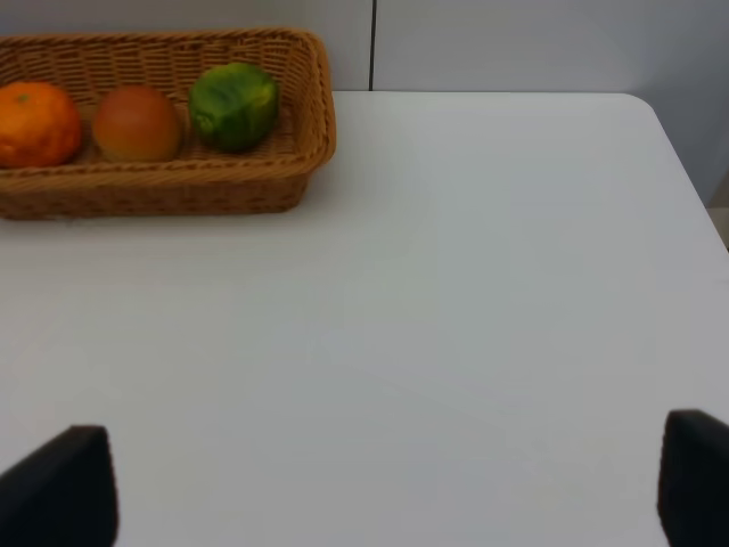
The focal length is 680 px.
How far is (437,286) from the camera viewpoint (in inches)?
19.26

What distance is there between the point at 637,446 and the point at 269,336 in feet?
0.777

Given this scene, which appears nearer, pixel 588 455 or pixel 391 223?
pixel 588 455

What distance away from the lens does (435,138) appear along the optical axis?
0.606 m

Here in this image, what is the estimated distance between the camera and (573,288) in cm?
49.1

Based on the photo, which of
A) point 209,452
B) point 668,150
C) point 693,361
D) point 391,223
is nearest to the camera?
point 209,452

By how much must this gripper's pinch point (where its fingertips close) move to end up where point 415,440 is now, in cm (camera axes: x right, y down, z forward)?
(2.7, 6.5, 28.8)

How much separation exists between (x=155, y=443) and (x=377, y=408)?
0.132m

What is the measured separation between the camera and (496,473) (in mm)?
395

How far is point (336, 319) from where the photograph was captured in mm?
467

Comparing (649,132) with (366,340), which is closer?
(366,340)

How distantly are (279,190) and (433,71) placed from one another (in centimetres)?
21.0

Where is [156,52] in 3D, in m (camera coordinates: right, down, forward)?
(-0.169, -0.185, 0.569)

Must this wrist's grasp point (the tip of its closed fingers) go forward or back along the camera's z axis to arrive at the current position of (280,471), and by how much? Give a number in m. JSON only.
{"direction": "forward", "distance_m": 0.272}

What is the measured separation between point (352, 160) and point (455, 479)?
0.294 metres

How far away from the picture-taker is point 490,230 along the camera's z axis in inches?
20.81

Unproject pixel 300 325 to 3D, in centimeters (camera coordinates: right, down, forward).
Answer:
(-4.2, 3.2, 46.3)

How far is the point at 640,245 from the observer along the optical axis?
0.521 m

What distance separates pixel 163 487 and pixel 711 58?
1.860 feet

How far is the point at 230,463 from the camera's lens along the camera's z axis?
395mm

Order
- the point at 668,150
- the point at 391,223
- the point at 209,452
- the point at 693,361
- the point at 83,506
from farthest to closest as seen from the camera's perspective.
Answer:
the point at 668,150, the point at 391,223, the point at 693,361, the point at 209,452, the point at 83,506

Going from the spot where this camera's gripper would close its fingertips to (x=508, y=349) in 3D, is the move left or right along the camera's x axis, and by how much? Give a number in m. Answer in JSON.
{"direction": "right", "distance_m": 0.092}

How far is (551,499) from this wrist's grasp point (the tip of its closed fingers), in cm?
29.8

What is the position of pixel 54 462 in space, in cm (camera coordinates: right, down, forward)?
(-4.5, 2.7, 10.1)

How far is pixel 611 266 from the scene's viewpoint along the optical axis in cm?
50.6

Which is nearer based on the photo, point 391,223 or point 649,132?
point 391,223

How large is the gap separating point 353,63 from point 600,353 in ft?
1.096
